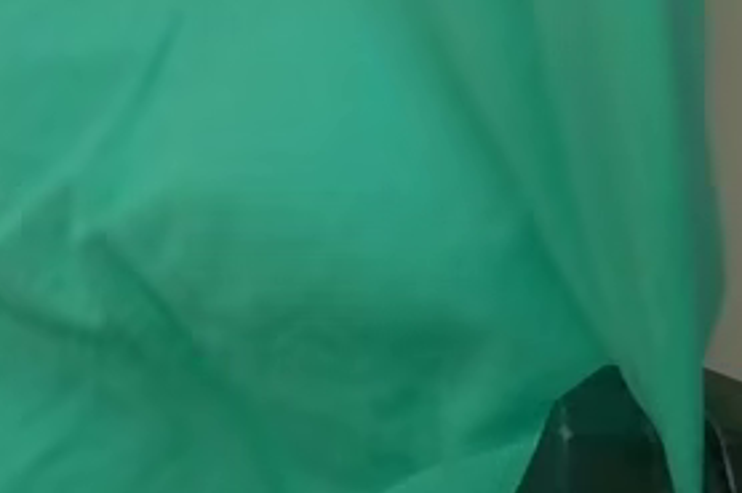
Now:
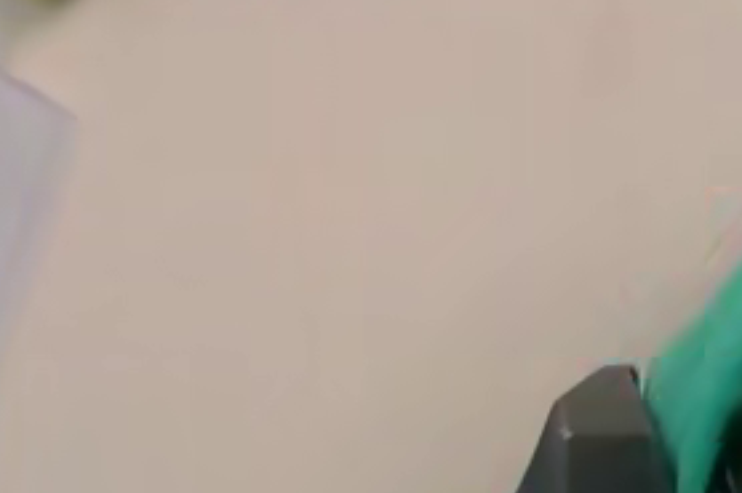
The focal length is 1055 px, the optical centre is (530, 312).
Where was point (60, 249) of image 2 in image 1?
out of view
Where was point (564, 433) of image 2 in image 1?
on the gripper
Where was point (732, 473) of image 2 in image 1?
on the gripper
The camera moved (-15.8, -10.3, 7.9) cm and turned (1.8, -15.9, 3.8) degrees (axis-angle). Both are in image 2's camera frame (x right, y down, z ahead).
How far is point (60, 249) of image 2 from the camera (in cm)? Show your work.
Match in image 1: out of view, so can't triangulate
Depth ≈ 48.3 cm
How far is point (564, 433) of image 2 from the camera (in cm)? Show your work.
Match in image 1: it moves with the camera, so can't triangulate
Depth ≈ 7.5 cm
